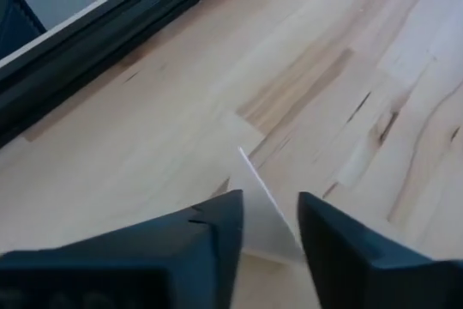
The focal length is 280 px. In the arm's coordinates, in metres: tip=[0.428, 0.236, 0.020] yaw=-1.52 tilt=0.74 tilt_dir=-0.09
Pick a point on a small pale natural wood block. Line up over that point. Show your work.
Small pale natural wood block: at (261, 214)
Where the gripper would land: (257, 217)
Error right in the image ≈ 0.002 m
Error up in the image ≈ 0.002 m
Image right, in the arm's axes = (cos(yaw), sin(yaw)) = (cos(-1.52), sin(-1.52)) = (0.051, -0.999)
Image up, in the arm's axes = (-sin(yaw), cos(yaw)) = (0.999, 0.051)
Move = error right · image right + error up · image up = 0.002 · (0.051, -0.999) + 0.002 · (0.999, 0.051) = (0.002, -0.002) m
Goal = tip + move = (0.428, 0.236) + (0.002, -0.002) = (0.430, 0.234) m
Distance to move = √(0.002² + (-0.002)²) = 0.003 m
Lined up to begin with (within 0.02 m)? 0.003 < 0.02, so yes
